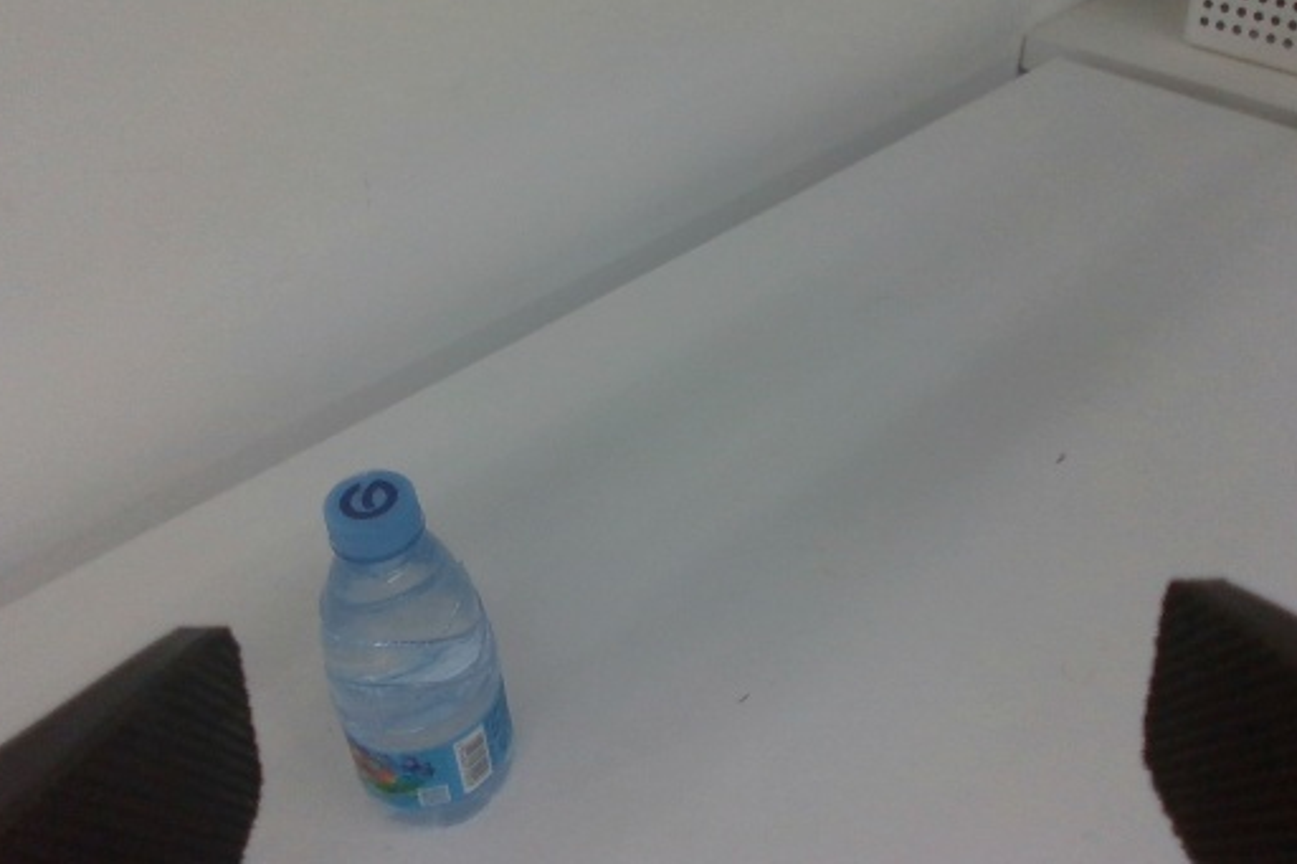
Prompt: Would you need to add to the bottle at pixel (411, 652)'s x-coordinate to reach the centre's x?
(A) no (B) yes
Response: (B)

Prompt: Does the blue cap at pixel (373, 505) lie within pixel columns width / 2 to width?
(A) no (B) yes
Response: (A)

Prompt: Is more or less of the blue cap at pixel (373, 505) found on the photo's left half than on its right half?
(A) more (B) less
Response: (A)

